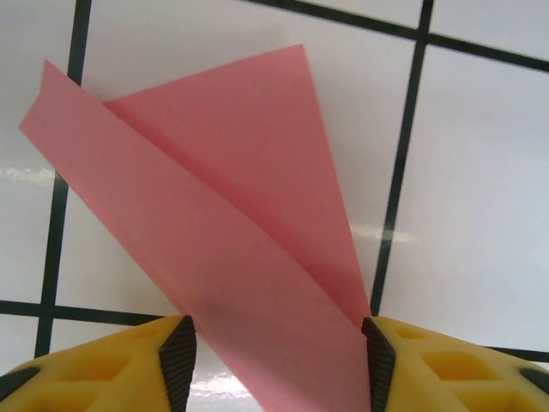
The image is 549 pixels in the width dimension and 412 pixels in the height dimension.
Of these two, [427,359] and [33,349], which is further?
[33,349]

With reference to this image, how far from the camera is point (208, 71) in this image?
9.8 cm

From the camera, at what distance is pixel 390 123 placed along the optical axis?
0.352ft

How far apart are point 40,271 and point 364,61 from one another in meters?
0.12

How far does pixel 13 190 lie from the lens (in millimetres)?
94

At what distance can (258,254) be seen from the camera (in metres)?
0.10

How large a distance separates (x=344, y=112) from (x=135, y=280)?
0.08 metres

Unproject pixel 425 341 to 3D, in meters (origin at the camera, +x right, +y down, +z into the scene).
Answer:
(0.034, 0.030, 0.075)

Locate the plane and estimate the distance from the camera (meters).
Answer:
[232, 215], 0.097 meters

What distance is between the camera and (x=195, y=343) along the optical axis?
9.7 centimetres

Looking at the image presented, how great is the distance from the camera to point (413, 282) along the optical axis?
113 mm

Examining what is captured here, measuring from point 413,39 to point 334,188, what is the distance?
53mm

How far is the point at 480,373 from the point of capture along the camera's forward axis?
6.5cm

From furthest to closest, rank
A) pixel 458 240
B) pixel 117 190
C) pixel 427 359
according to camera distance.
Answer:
pixel 458 240
pixel 117 190
pixel 427 359

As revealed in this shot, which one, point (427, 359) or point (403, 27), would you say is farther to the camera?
point (403, 27)

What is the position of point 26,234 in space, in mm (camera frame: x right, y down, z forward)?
(-70, 8, 96)

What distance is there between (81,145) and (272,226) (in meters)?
0.06

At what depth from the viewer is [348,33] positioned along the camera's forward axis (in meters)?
0.10
